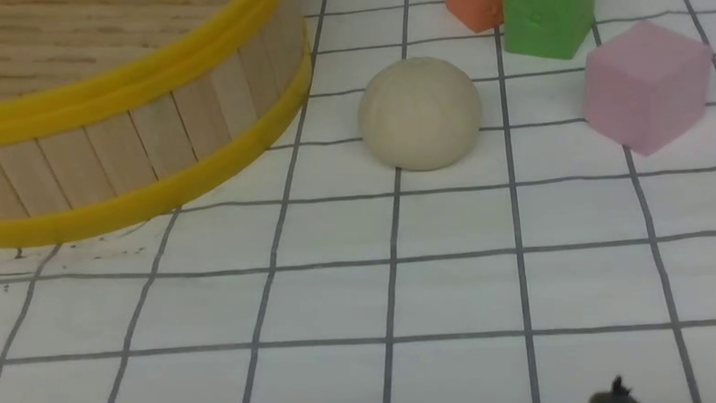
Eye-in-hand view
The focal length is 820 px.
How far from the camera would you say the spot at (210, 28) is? Approx. 33.8 centimeters.
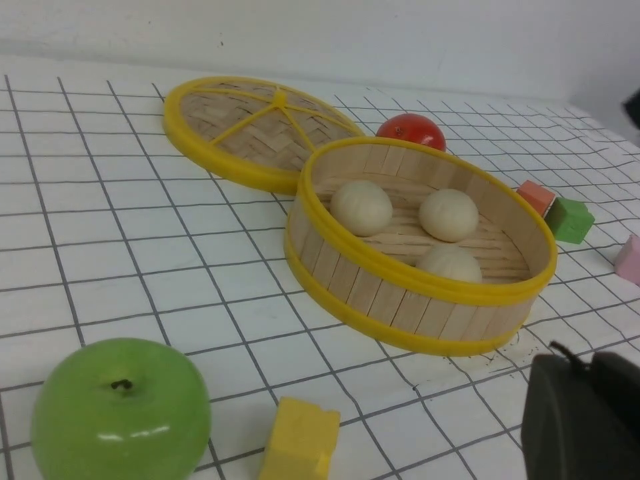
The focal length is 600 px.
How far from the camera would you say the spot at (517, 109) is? Approx. 99.1 centimeters.
